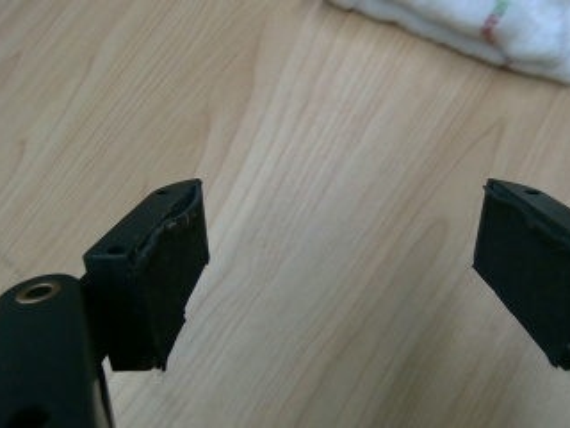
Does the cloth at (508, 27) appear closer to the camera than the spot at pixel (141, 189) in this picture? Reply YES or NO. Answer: YES
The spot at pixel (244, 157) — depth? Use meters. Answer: roughly 0.185 meters
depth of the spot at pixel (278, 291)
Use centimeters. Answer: roughly 15.7 centimeters
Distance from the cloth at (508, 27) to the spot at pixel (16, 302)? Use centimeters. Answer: roughly 17.6 centimeters
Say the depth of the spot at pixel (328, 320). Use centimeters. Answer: roughly 14.7 centimeters
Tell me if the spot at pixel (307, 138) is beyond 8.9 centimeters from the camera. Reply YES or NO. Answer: YES
